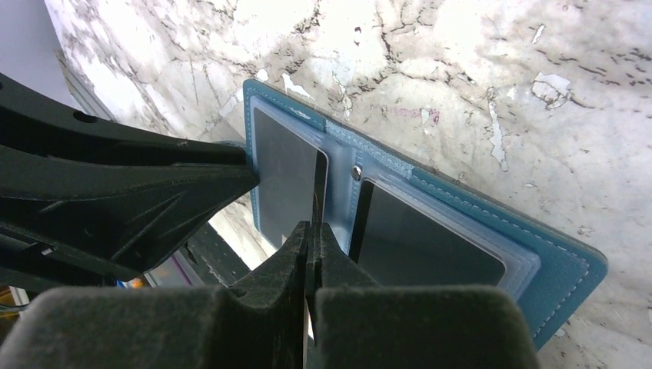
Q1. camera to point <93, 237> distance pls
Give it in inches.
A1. 6.0 in

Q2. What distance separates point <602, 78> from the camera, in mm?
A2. 72 mm

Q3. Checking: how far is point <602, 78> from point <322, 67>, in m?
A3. 0.088 m

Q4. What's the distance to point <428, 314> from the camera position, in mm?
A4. 32 mm

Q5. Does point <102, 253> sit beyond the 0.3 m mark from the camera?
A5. no

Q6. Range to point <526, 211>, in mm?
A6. 95 mm

